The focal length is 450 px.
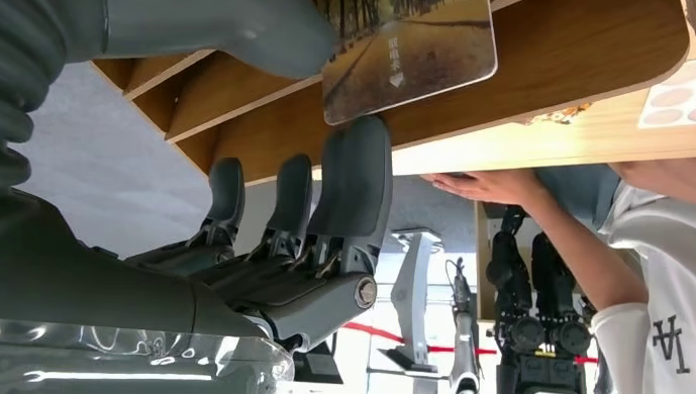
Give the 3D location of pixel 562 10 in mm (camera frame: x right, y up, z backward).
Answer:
(72, 63, -151)

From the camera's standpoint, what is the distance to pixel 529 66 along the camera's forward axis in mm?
150

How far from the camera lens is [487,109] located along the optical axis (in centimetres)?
15.2

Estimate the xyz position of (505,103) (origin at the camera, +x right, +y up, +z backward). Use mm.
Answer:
(52, 31, -149)

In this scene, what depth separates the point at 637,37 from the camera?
131 millimetres

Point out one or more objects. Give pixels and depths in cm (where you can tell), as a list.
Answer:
- picture card [410,30]
- holder [558,58]: 14.5 cm

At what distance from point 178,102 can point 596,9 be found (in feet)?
0.616

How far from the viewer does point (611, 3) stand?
14.1cm

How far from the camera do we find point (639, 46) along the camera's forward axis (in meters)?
0.130

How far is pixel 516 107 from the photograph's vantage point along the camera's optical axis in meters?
0.146

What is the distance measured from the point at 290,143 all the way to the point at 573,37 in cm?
13.8

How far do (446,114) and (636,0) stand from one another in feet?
0.214

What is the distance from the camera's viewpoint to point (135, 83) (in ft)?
0.671

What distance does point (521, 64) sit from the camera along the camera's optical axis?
0.499ft

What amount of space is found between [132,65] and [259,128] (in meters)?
0.072
